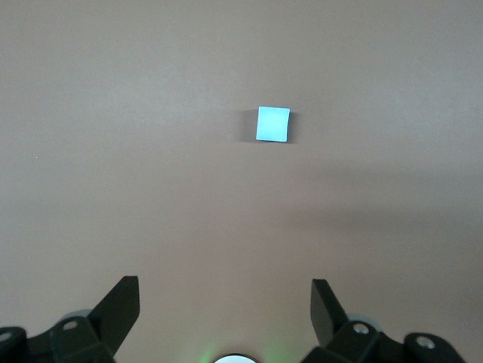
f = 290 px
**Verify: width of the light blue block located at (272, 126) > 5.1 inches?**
Nope

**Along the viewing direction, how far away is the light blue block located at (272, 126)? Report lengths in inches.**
I'd say 21.6 inches.

